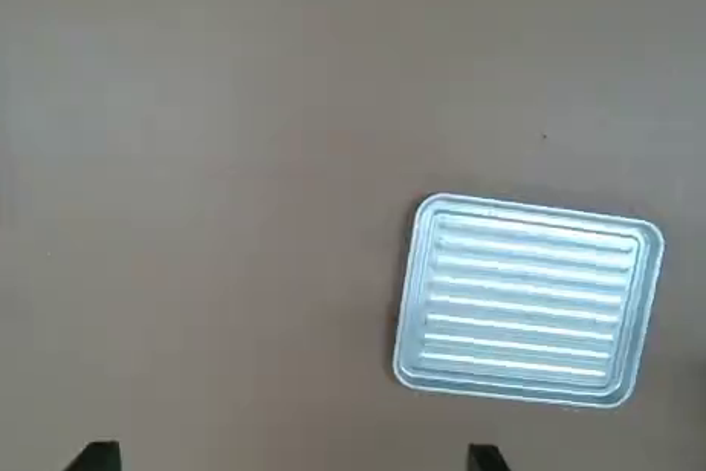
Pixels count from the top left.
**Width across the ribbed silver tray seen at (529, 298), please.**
Measured across, the ribbed silver tray seen at (529, 298) comes to 25.7 centimetres.

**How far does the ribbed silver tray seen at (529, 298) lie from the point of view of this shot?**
Looking through the camera, the ribbed silver tray seen at (529, 298) is about 60.5 centimetres away.

